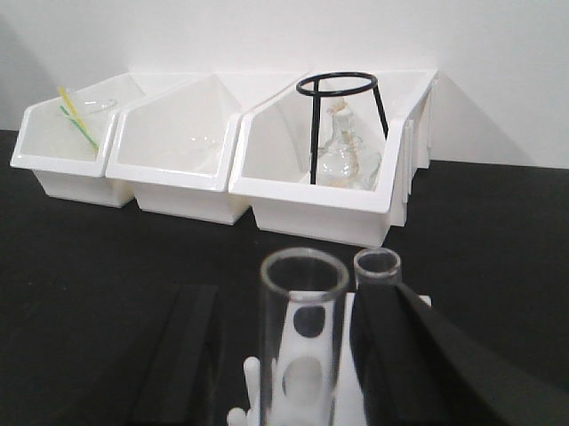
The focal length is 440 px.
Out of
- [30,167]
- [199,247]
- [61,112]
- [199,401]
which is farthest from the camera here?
[61,112]

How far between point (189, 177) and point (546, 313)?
1.059ft

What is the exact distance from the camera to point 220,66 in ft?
2.071

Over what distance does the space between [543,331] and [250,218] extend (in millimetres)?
283

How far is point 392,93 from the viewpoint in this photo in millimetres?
525

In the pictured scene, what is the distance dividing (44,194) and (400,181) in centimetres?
48.0

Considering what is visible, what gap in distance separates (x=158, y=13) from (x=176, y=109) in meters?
0.173

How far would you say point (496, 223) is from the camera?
42.1 centimetres

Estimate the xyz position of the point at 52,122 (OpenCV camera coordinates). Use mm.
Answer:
(-301, -100, 579)

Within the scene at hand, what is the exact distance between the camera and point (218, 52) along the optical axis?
0.623m

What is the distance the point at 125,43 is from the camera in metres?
0.685

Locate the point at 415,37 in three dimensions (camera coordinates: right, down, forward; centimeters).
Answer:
(15.0, -18.4, 50.5)

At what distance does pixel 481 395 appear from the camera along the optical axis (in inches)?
2.54

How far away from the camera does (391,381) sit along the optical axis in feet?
0.256

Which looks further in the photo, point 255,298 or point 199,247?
point 199,247

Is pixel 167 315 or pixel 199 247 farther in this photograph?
pixel 199 247

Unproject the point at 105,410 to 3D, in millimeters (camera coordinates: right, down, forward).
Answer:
(-27, 33, 69)

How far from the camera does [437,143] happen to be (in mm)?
550

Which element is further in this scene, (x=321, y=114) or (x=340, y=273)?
(x=321, y=114)

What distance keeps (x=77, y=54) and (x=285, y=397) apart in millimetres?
763

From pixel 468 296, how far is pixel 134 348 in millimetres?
307

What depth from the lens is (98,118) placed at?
0.621 meters

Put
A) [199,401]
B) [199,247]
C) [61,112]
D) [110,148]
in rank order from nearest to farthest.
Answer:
[199,401] < [199,247] < [110,148] < [61,112]
